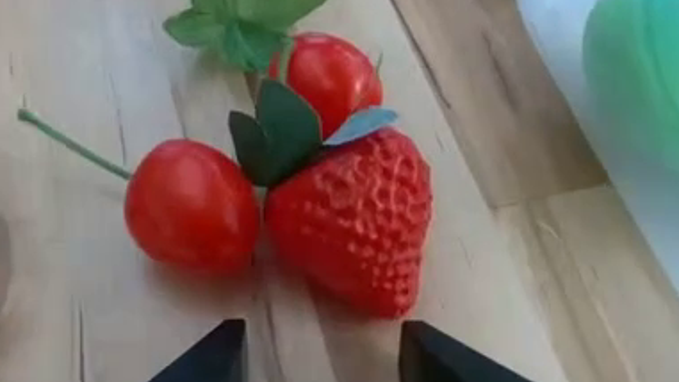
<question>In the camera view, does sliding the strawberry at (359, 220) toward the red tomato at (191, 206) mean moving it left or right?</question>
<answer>left</answer>
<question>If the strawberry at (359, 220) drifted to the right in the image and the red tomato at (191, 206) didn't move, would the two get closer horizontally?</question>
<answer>no</answer>
